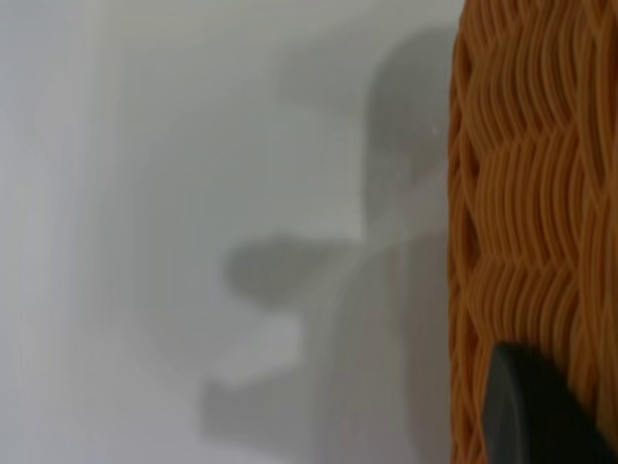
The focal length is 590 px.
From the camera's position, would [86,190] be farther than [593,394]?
Yes

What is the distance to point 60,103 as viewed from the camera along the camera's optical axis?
0.993 feet

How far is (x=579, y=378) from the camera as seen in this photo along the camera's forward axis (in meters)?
0.10

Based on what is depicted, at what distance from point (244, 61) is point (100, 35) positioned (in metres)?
0.07

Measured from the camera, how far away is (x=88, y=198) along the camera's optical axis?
298 millimetres

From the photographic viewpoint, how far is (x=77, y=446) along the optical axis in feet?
0.94

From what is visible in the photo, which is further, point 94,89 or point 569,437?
point 94,89

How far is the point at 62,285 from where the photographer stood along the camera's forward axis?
29.5cm

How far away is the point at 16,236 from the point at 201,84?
0.391 ft

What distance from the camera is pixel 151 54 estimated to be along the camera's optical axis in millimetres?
301

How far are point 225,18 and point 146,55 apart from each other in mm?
44

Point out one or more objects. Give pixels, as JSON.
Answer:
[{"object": "orange weave", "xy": [531, 193]}]

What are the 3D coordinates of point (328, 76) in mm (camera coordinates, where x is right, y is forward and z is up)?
(7, 296, 81)

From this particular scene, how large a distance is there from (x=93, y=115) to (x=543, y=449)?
10.86 inches

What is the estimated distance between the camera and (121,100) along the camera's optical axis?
0.30 metres

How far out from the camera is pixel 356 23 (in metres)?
0.30

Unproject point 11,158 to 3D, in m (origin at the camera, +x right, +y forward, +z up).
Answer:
(-0.154, 0.302, 0.041)
